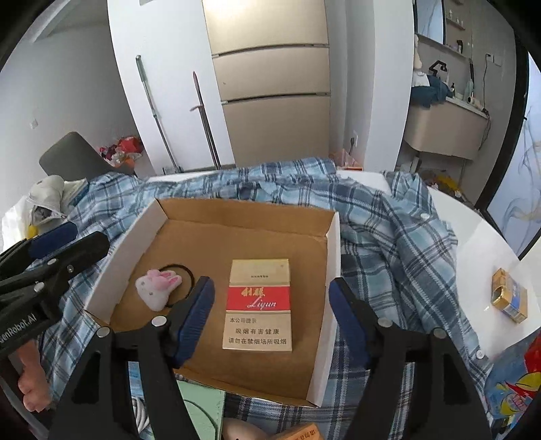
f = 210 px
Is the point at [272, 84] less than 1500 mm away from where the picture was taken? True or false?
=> True
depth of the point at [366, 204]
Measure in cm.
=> 23.5 cm or so.
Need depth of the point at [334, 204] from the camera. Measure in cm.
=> About 26.2 cm.
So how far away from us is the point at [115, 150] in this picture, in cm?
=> The depth is 197.4 cm.
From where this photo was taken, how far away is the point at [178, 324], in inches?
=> The depth is 2.8 in.
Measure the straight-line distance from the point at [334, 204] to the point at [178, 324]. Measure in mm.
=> I get 236 mm.
